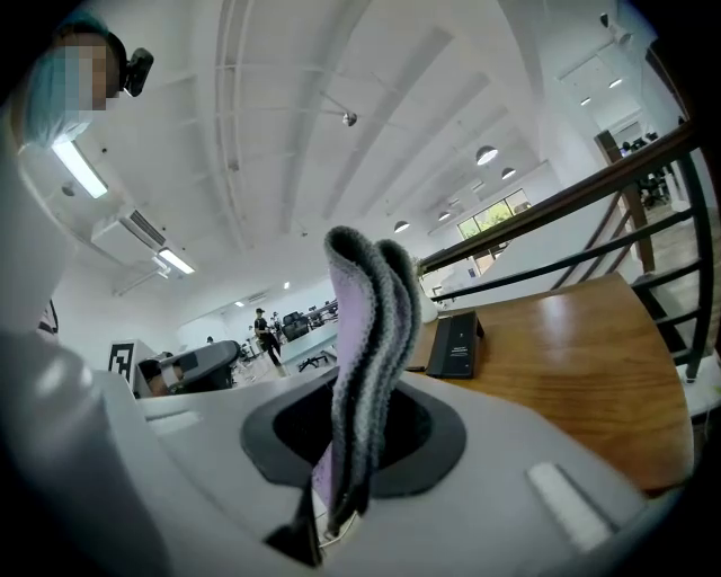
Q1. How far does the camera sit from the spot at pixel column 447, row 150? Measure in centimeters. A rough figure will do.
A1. 380 centimeters

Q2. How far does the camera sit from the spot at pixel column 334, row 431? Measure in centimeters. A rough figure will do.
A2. 7 centimeters

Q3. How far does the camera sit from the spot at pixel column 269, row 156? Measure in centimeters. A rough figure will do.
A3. 269 centimeters

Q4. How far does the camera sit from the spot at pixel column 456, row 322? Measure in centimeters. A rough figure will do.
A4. 57 centimeters

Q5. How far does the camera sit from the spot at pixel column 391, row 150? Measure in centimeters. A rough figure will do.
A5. 376 centimeters

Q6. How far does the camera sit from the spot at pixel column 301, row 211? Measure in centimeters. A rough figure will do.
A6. 493 centimeters

